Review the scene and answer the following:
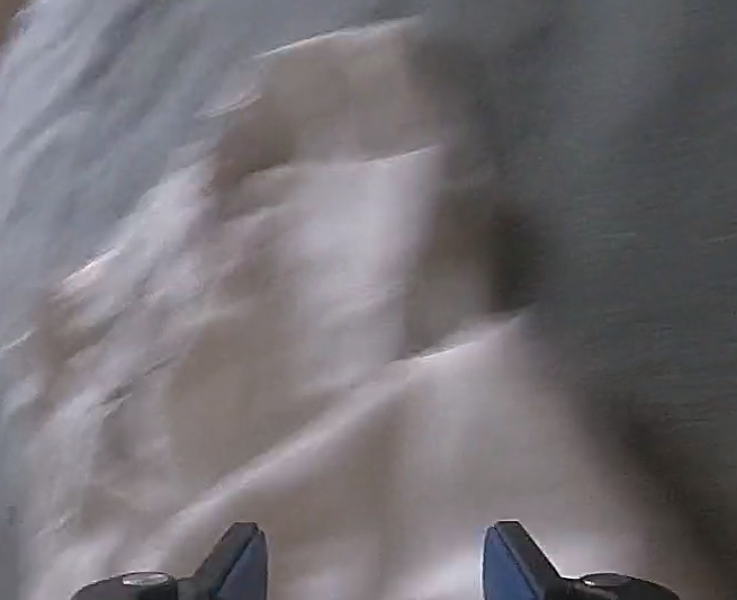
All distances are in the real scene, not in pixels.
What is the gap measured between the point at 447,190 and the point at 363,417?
0.082 meters

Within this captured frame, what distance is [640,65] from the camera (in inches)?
9.57

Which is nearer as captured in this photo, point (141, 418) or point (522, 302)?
point (522, 302)

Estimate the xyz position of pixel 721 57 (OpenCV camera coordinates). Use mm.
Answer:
(102, -71, 221)

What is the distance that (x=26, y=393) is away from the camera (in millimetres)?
525

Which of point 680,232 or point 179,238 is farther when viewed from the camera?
point 179,238

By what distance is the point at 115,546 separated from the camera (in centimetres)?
39.9

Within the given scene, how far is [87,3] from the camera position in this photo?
0.739 metres

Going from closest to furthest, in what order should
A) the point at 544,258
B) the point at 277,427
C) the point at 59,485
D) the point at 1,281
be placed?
1. the point at 544,258
2. the point at 277,427
3. the point at 59,485
4. the point at 1,281

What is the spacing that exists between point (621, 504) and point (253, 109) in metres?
0.246

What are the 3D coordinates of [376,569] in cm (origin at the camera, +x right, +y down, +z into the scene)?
(0.2, 8.5, 25.6)

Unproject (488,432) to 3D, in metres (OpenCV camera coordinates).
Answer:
(0.034, 0.037, 0.234)

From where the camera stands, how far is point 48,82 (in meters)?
0.765

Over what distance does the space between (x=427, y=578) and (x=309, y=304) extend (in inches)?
5.05

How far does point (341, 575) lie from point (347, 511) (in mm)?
22

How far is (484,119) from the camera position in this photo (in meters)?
0.291

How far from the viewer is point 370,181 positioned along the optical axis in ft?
0.999

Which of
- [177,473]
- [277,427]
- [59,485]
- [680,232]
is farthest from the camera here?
[59,485]

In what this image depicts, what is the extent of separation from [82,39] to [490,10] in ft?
1.748

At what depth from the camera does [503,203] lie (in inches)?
10.82

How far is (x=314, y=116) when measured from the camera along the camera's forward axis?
347 millimetres

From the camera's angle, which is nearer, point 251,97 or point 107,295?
point 251,97

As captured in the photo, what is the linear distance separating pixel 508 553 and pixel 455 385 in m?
0.137
